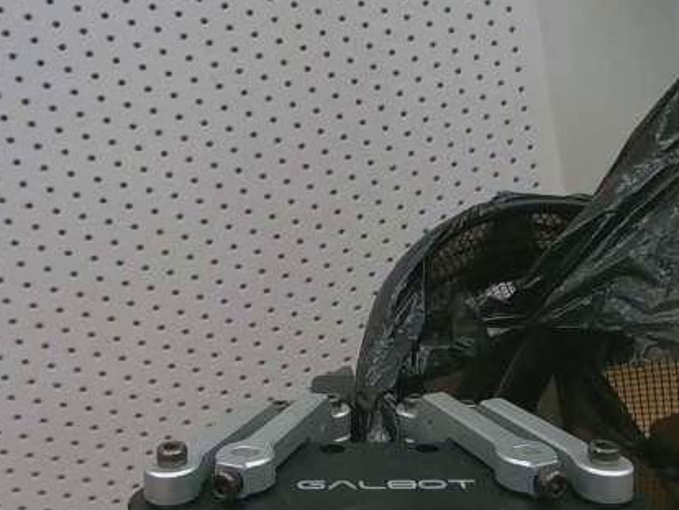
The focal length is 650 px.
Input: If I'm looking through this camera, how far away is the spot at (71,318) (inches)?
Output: 18.8
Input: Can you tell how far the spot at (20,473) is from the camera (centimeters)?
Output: 49.1
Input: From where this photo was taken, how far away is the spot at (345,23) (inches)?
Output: 19.0
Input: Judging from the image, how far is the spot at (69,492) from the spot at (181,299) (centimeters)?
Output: 17.6
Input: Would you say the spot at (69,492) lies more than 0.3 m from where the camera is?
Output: yes
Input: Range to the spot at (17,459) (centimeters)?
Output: 48.9
